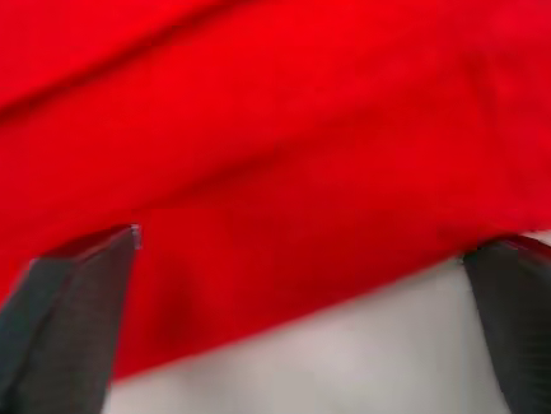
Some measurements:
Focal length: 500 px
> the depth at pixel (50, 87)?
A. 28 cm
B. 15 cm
B. 15 cm
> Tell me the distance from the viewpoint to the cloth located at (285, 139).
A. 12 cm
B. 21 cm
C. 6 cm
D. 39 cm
A. 12 cm
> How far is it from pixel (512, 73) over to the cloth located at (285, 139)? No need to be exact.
5 cm
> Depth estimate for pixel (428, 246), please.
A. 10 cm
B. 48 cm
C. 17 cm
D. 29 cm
A. 10 cm
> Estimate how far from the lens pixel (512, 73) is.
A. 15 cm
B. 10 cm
B. 10 cm
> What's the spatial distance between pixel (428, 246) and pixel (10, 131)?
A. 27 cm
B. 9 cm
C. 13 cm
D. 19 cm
C. 13 cm
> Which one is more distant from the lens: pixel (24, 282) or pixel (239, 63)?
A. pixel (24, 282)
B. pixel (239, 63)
B. pixel (239, 63)
